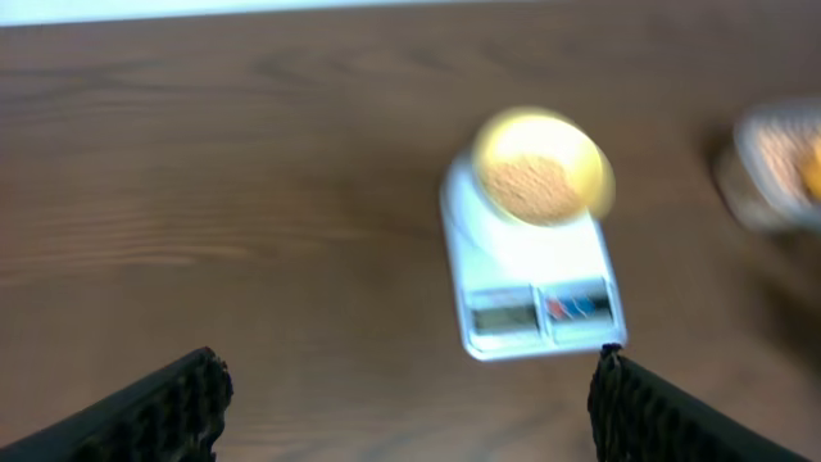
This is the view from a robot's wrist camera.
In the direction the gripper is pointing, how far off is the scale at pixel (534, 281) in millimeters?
about 272 millimetres

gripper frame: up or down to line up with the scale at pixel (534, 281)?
down

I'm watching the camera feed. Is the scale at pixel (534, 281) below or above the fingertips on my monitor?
above

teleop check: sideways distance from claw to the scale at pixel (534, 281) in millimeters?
right by 117 millimetres

